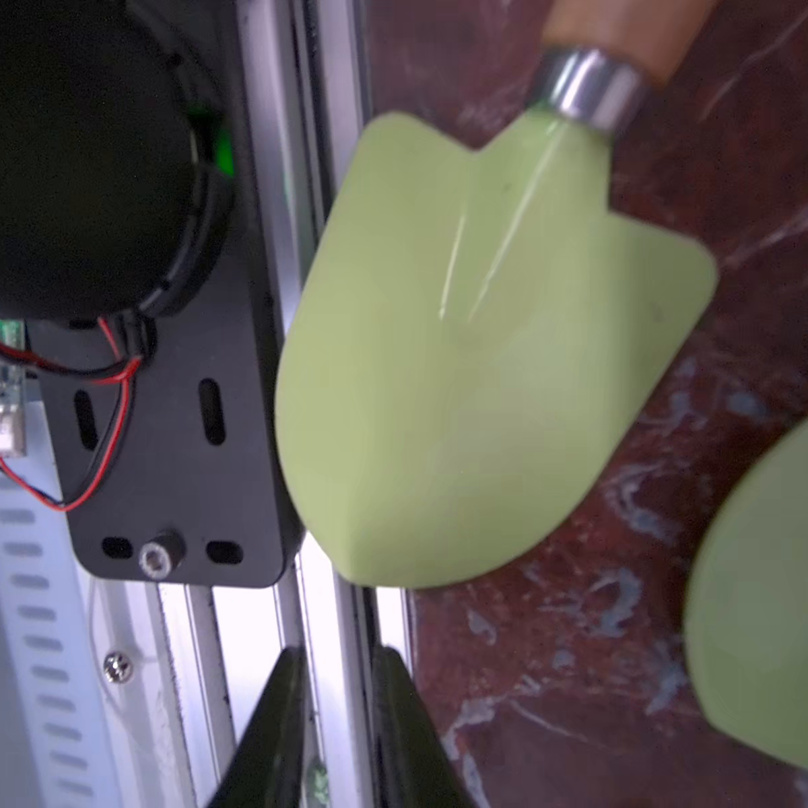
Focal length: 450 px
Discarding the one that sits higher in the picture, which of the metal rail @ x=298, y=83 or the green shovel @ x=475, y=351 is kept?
the green shovel
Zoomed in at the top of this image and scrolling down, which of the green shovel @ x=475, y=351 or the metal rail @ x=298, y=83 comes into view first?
the metal rail
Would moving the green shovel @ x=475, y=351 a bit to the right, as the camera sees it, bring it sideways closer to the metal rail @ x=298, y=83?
no
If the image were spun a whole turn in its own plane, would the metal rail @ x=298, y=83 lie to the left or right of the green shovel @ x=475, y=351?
left
